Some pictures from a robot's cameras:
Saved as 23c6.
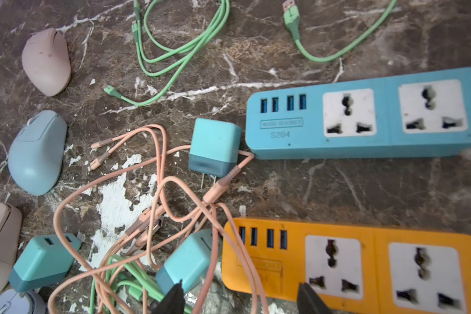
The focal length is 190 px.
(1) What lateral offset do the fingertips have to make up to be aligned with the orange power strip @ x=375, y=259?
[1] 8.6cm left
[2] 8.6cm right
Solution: [2]
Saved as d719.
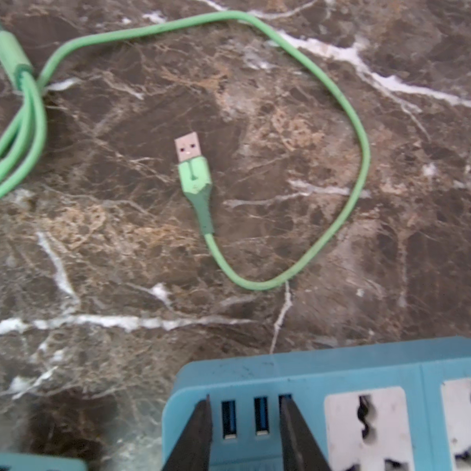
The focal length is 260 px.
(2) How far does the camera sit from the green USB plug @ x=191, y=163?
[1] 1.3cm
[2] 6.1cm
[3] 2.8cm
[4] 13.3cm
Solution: [4]
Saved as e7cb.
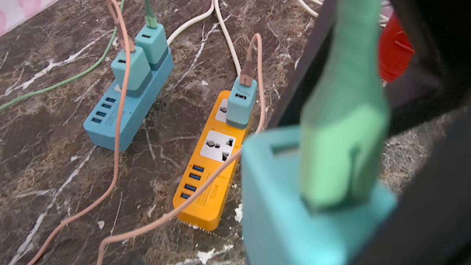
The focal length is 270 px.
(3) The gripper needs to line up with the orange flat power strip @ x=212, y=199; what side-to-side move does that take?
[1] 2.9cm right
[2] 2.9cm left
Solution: [2]
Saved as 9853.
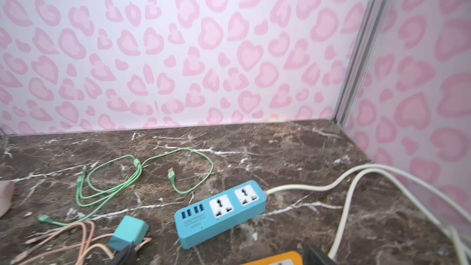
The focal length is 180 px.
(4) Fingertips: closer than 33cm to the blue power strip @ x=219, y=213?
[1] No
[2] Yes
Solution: [2]
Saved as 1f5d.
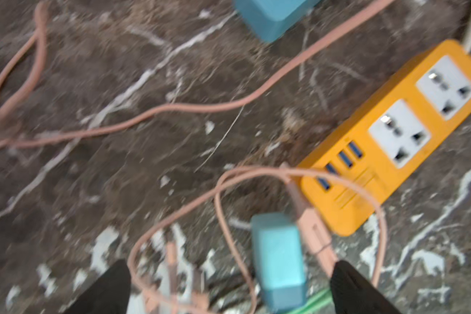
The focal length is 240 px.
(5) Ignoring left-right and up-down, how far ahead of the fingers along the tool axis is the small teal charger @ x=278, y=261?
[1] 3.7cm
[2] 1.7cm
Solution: [1]
